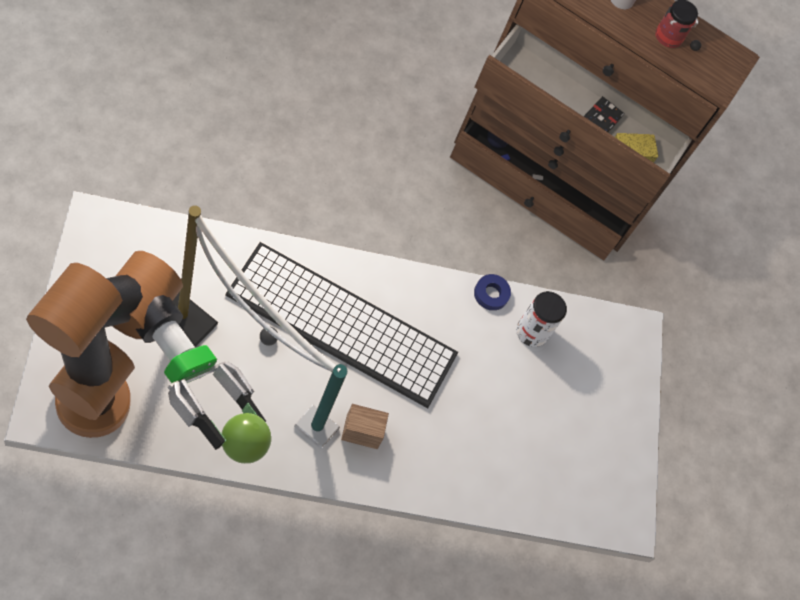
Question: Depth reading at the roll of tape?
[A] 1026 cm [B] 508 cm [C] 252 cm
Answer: C

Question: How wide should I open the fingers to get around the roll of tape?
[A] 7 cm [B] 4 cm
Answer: A

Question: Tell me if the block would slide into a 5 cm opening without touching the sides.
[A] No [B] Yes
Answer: A

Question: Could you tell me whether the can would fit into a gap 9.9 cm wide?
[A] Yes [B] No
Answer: A

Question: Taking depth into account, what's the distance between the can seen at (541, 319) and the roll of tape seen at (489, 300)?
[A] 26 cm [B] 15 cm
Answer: B

